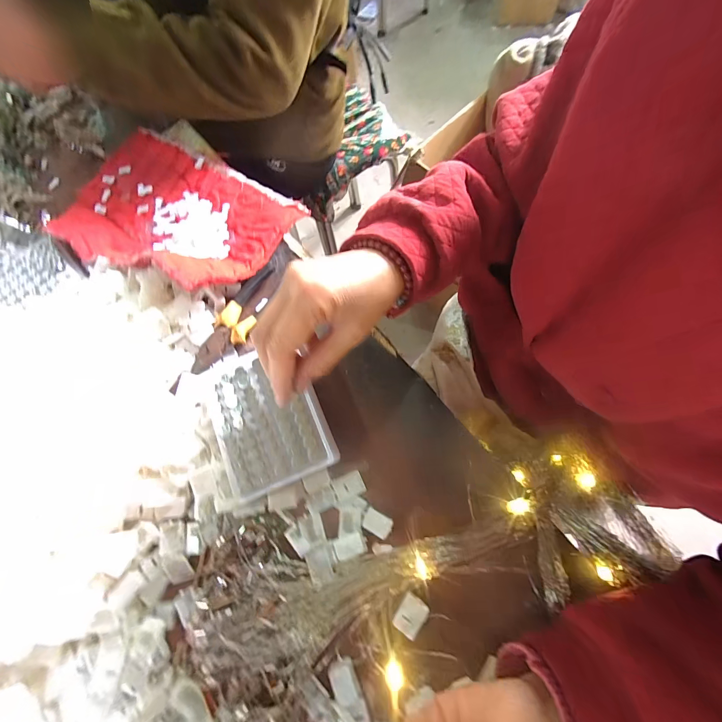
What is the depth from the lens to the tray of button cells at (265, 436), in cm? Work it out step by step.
Edge pixels: (231, 355), (286, 487)
True span parallel to the image plane ~ 13.7 cm
Span in the image = sqrt((286 - 231)**2 + (487 - 355)**2) = 143 px
Focal length ~ 330 px
Depth = focal length * true span / span in the image = 330 * 13.7 / 143 = 31.6 cm
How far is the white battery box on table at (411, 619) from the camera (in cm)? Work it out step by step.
Edge pixels: (421, 599), (400, 633)
True span parallel to the image plane ~ 3.3 cm
Span in the image = sqrt((421 - 400)**2 + (633 - 599)**2) = 40 px
Depth = focal length * true span / span in the image = 330 * 3.3 / 40 = 27.2 cm
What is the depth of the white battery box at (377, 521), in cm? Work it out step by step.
Edge pixels: (363, 514), (391, 531)
True span parallel to the image plane ~ 3.0 cm
Span in the image = sqrt((391 - 363)**2 + (531 - 514)**2) = 33 px
Depth = focal length * true span / span in the image = 330 * 3.0 / 33 = 30.0 cm
